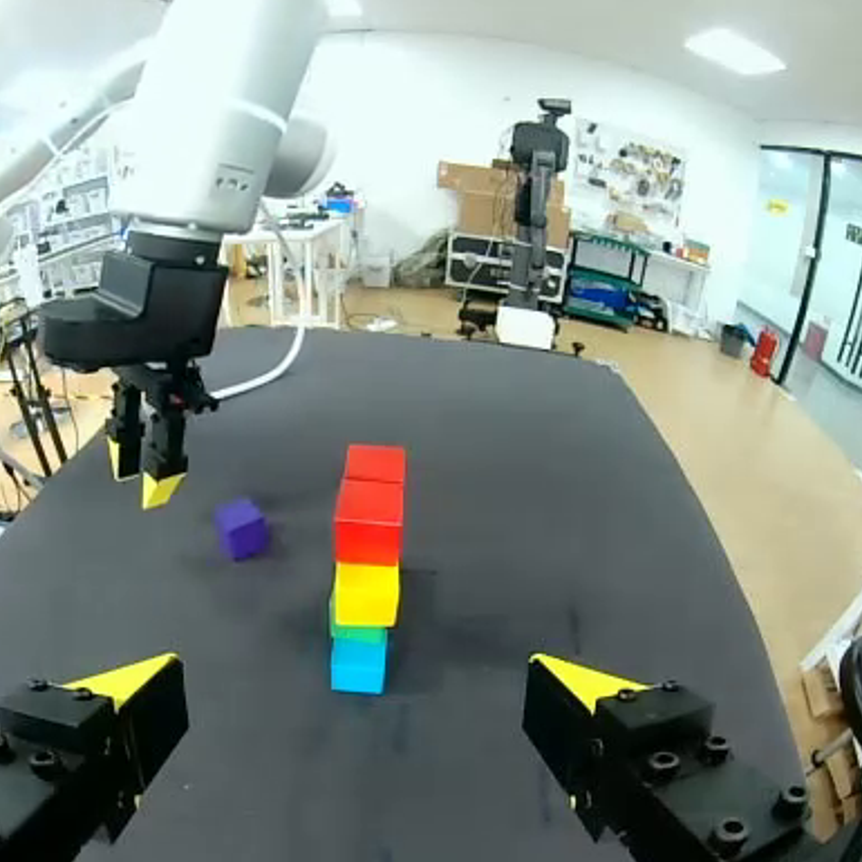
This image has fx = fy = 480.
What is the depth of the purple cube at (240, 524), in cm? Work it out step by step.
Real size ≈ 4.4 cm
Edges: (232, 502), (252, 557)
Size in the image = √((252 − 232)² + (557 − 502)²) = 59 px
Distance = focal length × real size / size in the image = 480 × 4.4 / 59 = 35.8 cm
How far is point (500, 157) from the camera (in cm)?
300.5
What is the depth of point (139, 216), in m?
0.21
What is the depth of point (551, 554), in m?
0.36
